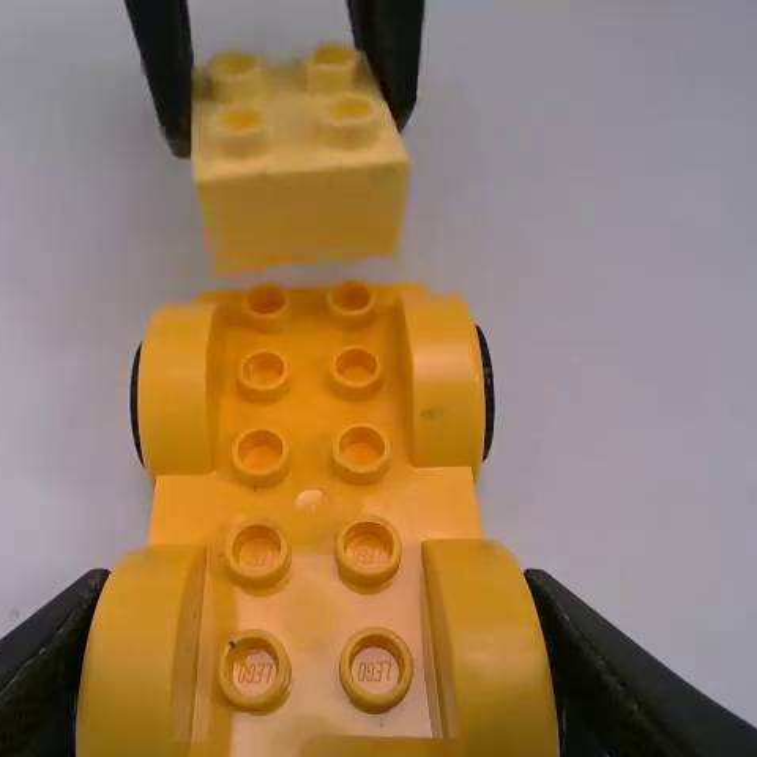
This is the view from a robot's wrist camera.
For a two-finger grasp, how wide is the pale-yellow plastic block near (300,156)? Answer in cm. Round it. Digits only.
3
